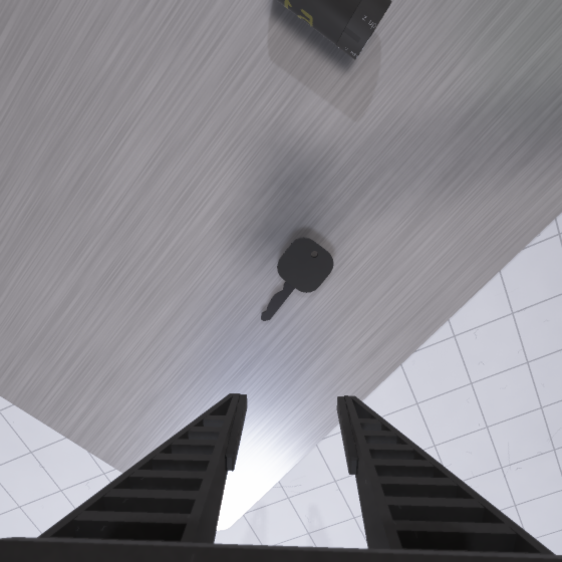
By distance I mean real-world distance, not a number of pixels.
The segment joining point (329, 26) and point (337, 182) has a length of 7.0 centimetres.
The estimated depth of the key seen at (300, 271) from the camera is 21.3 centimetres.
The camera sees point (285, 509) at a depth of 27.1 centimetres.
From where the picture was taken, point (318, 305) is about 22.2 centimetres away.
